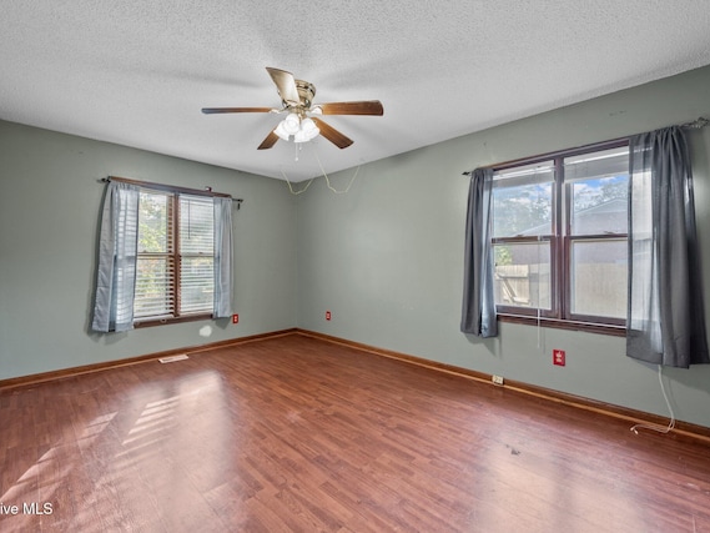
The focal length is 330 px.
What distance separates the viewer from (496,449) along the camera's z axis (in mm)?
2191

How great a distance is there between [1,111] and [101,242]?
138 cm

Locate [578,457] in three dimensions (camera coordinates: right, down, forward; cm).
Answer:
(139, 119, 214)

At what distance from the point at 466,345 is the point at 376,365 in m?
1.06

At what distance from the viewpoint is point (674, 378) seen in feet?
8.24

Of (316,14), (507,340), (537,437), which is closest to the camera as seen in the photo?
(316,14)

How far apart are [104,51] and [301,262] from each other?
3.81 metres

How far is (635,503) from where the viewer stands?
1.75 meters

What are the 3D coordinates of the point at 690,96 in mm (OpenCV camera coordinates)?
(2386, -1212, 2481)

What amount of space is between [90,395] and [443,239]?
12.5 ft

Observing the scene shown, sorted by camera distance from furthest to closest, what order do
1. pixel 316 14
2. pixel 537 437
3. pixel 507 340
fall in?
1. pixel 507 340
2. pixel 537 437
3. pixel 316 14

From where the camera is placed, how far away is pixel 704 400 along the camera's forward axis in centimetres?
241

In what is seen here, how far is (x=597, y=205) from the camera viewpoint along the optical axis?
288 centimetres

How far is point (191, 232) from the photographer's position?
4306 millimetres

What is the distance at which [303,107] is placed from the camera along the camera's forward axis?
243 cm

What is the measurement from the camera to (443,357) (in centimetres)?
376

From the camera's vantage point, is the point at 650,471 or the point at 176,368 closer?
the point at 650,471

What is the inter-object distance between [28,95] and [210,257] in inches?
95.2

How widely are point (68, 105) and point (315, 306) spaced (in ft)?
12.4

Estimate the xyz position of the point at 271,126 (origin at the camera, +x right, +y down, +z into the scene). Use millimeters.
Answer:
(-836, -1386, 3223)

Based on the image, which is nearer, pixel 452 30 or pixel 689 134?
pixel 452 30

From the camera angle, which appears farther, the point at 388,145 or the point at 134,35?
the point at 388,145

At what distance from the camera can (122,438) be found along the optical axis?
218 centimetres
